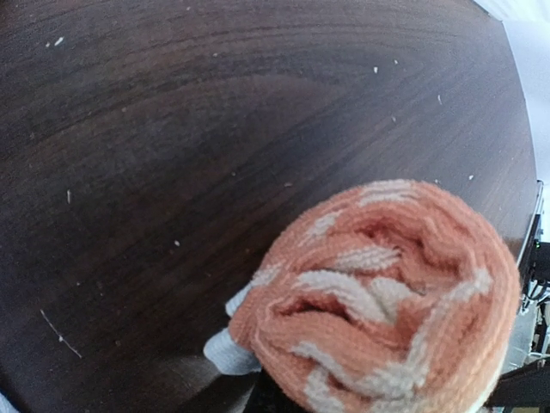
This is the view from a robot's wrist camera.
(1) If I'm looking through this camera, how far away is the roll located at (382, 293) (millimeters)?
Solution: 58
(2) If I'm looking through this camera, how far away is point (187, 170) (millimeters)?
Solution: 81
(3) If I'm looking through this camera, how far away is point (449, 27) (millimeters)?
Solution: 176
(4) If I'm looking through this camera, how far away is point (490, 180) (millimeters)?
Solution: 217
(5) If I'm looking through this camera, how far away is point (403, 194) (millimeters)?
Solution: 67
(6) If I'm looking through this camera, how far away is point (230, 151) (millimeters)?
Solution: 88
